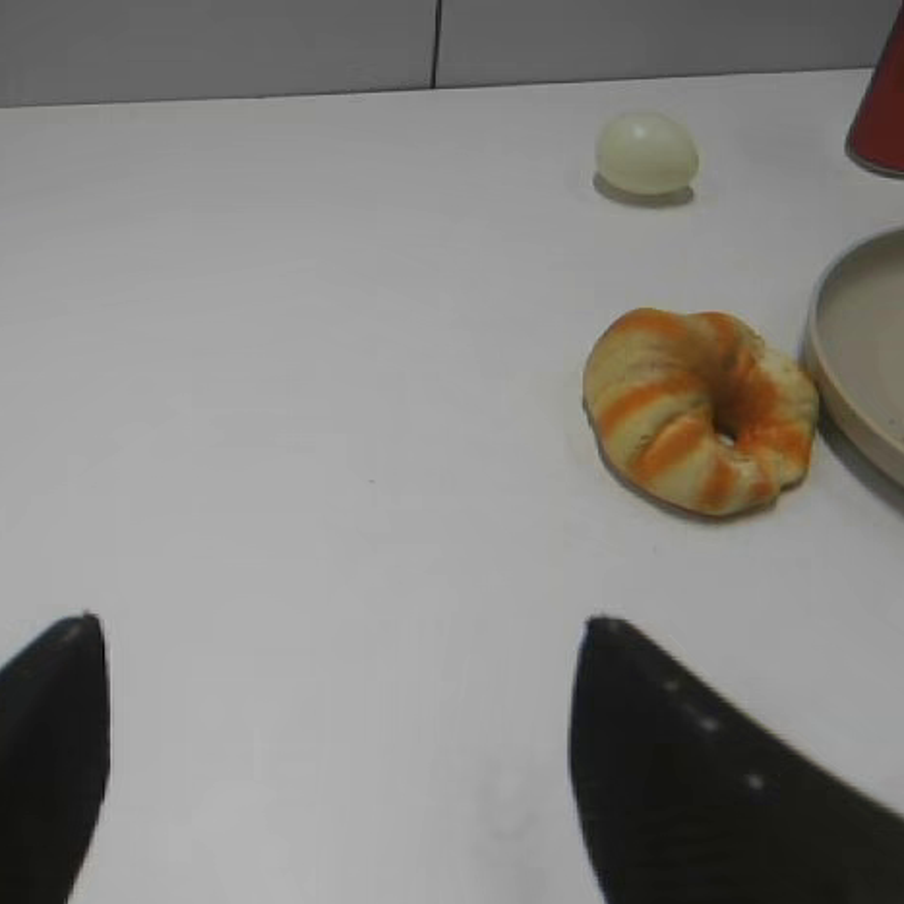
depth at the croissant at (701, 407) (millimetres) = 428
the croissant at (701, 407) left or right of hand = right
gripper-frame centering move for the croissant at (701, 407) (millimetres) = 166 to the right, then 64 down
